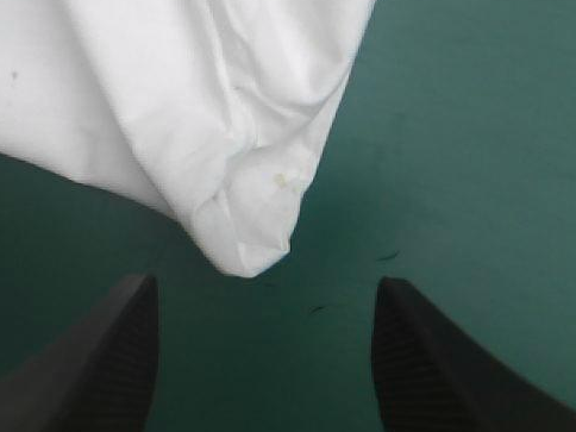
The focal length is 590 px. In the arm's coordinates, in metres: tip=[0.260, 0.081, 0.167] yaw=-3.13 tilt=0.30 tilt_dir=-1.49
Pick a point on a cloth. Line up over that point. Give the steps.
Cloth: at (155, 54)
Spot straight below the gripper: (268, 248)
Error right in the image ≈ -0.040 m
Error up in the image ≈ 0.063 m
Image right, in the arm's axes = (cos(yaw), sin(yaw)) = (cos(-3.13), sin(-3.13)) = (-1.000, -0.012)
Image up, in the arm's axes = (-sin(yaw), cos(yaw)) = (0.012, -1.000)
Move = error right × image right + error up × image up = -0.040 × (-1.000, -0.012) + 0.063 × (0.012, -1.000) = (0.041, -0.063) m
Goal = tip + move = (0.260, 0.081) + (0.041, -0.063) = (0.301, 0.018) m
Distance to move = √(0.041² + (-0.063)²) = 0.075 m
Lined up to begin with (within 0.02 m)? 0.075 ≥ 0.02, so no
